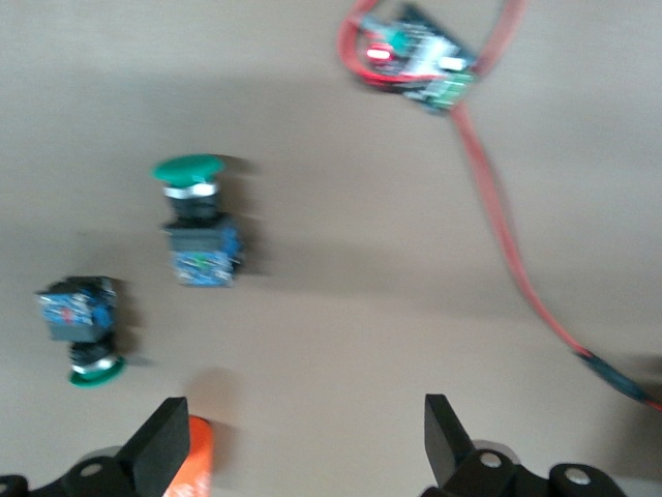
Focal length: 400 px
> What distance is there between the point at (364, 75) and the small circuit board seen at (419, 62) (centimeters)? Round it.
3
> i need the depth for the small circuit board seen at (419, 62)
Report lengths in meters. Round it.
0.20
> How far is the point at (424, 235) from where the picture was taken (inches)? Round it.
10
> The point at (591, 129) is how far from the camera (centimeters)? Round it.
22
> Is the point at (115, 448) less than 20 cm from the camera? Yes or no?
No.
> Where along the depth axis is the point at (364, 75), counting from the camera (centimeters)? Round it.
21
